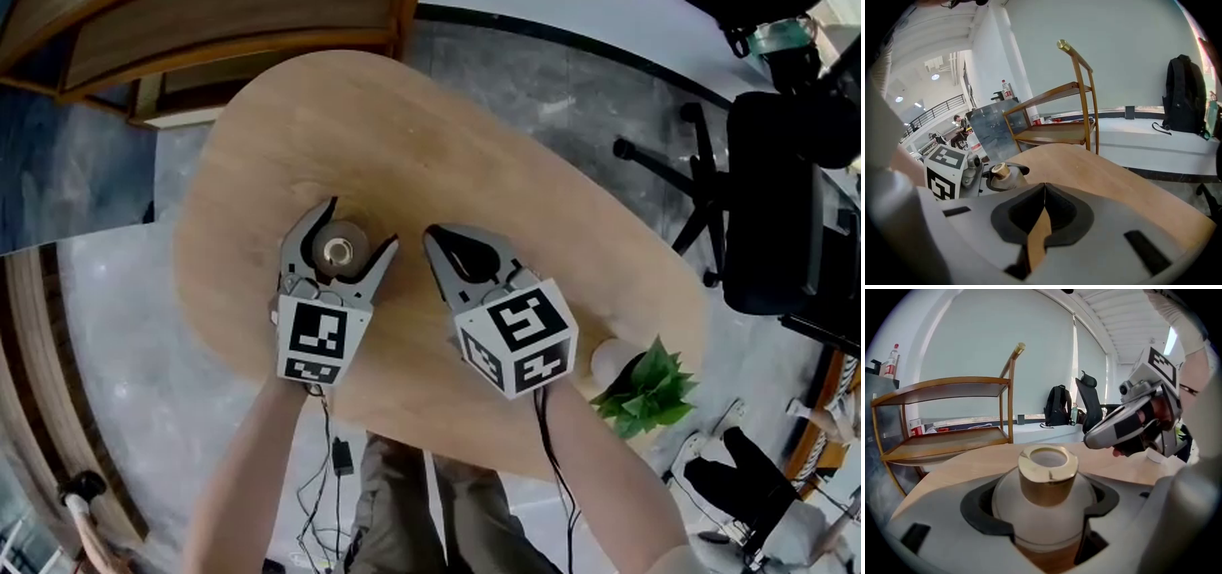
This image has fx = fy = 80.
Between the container at (1001,173) and the spot at (986,90), the one that lies farther from the camera is the spot at (986,90).
The spot at (999,70) lies at roughly 82.9 cm from the camera.
Relative to the camera, the spot at (1114,153) sits at a depth of 52.5 cm.
The spot at (986,90) and the container at (1001,173) sit about 194.3 cm from each other.
The spot at (1080,122) lies at roughly 58.9 cm from the camera.
